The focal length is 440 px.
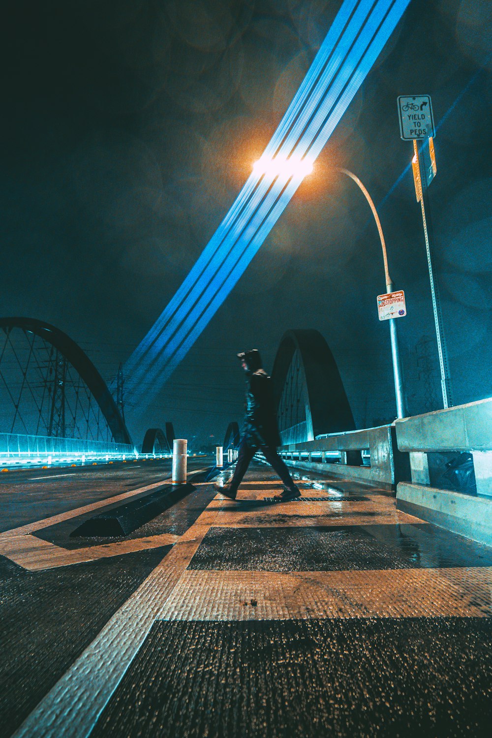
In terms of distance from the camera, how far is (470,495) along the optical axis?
11.3ft

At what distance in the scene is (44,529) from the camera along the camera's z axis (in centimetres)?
396

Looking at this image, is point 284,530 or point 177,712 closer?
point 177,712

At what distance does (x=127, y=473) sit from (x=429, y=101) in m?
13.9

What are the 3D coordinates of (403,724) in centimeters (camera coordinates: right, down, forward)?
(39, 89, 109)

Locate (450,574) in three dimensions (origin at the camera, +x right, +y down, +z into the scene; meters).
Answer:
(1.11, 1.12, 2.37)

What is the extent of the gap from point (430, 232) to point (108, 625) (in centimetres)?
725

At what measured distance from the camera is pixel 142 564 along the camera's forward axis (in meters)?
2.69

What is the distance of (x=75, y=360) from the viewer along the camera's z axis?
46312 mm

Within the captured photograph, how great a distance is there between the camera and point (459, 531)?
3521mm

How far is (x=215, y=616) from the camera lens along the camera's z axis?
179 cm

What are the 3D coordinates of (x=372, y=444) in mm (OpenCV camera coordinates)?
(2127, 1264, 7336)

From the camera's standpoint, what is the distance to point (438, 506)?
4.02m

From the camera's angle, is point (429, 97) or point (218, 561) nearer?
point (218, 561)

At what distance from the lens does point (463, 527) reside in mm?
3465

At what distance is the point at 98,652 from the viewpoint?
4.83 ft

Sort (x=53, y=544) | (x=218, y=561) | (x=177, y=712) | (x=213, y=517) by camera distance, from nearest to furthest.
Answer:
(x=177, y=712), (x=218, y=561), (x=53, y=544), (x=213, y=517)

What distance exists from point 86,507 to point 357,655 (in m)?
4.79

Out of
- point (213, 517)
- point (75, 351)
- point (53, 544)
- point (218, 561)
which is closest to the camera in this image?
point (218, 561)

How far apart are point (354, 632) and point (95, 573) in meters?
1.53

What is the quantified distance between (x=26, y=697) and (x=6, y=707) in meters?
0.06

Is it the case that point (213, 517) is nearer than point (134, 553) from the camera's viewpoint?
No

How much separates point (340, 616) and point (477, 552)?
5.36 ft
